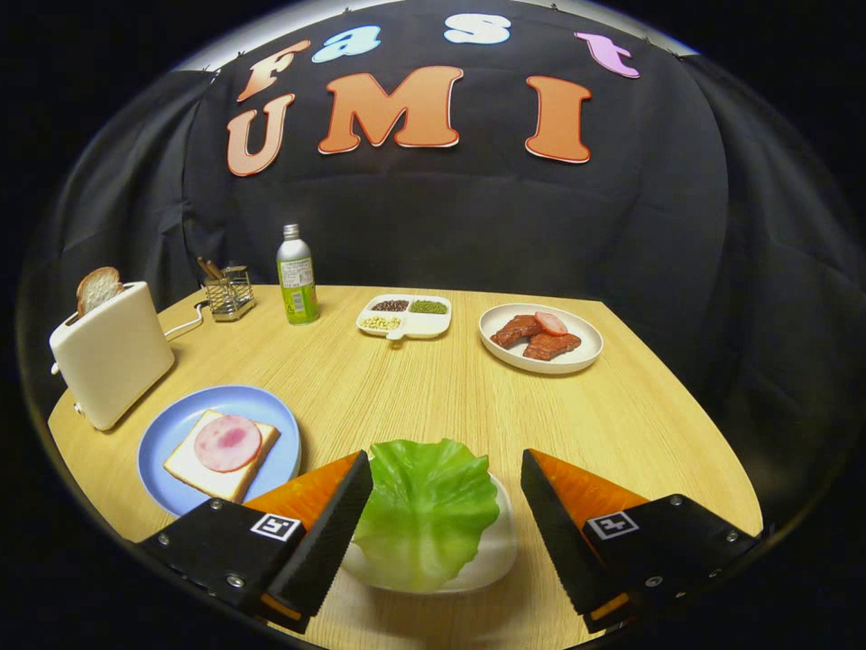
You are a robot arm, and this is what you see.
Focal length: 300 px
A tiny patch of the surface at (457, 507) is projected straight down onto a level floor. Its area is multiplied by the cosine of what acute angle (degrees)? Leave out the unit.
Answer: 5
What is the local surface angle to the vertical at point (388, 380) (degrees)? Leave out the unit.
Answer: 90
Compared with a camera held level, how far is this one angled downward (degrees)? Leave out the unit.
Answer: 27
